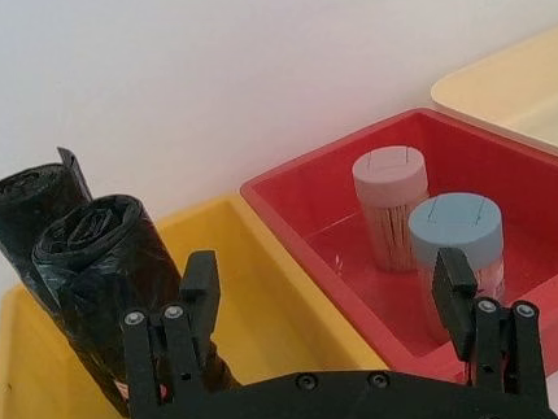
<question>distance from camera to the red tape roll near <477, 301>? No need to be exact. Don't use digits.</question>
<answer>Not in this picture.</answer>
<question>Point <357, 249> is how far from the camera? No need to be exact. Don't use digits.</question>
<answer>Forty-one centimetres.</answer>
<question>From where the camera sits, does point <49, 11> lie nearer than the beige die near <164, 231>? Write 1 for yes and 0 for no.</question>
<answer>Not found.</answer>
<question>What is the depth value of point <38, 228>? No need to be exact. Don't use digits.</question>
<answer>Twenty-five centimetres.</answer>
